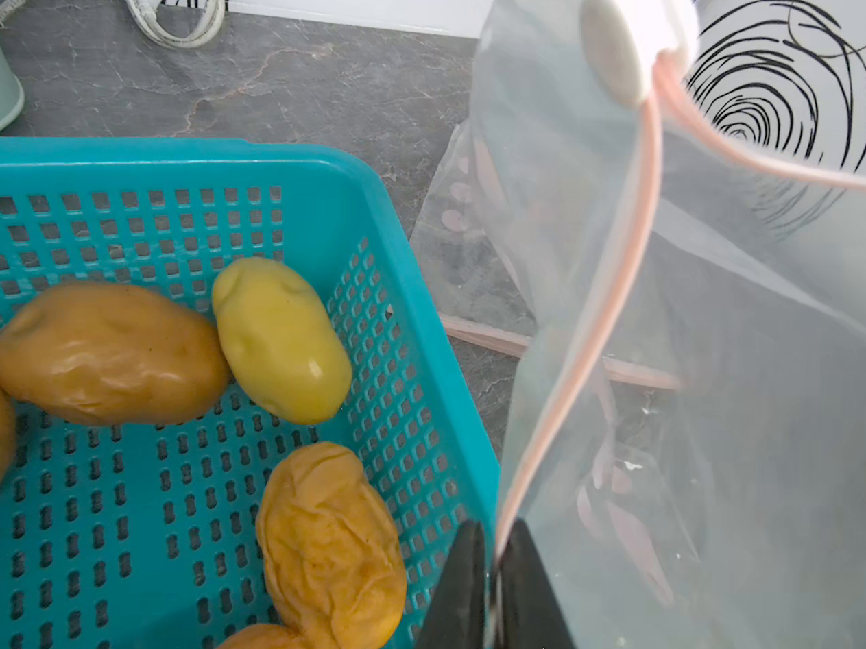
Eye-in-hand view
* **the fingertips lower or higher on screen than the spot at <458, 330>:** Lower.
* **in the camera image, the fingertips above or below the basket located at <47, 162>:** Below.
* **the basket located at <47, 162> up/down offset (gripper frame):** Up 4 centimetres.
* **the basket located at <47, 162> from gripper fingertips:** 23 centimetres.
